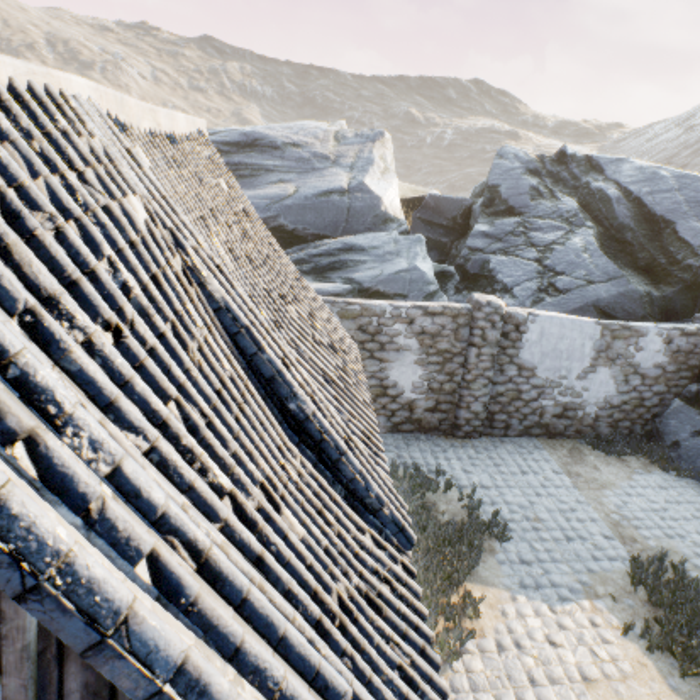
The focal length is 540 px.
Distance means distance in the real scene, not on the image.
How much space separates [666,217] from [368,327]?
37.3 feet

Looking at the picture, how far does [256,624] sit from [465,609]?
21.5 feet

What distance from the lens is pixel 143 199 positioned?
3.34m

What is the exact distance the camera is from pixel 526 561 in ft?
29.1

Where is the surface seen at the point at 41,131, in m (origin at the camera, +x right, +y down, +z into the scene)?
(-1.44, -1.04, 2.65)

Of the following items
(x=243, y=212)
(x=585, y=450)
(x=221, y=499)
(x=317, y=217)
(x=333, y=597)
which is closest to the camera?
(x=221, y=499)

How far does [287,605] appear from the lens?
2.22 m

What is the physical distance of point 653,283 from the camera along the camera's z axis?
50.2 feet

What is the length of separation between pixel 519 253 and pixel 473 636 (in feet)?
39.3

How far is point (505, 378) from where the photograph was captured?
39.9 ft

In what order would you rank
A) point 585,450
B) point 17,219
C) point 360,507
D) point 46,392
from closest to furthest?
point 46,392 → point 17,219 → point 360,507 → point 585,450

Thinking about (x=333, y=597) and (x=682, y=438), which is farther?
(x=682, y=438)

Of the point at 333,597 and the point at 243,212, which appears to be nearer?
the point at 333,597

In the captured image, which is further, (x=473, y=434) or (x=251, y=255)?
(x=473, y=434)

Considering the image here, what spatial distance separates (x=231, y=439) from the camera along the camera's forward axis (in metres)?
2.71

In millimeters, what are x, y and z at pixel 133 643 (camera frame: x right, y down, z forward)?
(-490, 667, 1447)

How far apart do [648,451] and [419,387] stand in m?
5.63

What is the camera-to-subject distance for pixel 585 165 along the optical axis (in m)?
19.6

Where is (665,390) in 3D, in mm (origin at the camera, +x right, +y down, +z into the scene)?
(7768, 996, 12698)

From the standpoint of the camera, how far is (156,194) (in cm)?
357

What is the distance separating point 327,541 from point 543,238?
15929 mm

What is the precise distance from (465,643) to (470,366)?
5.72 meters

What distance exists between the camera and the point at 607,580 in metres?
8.60
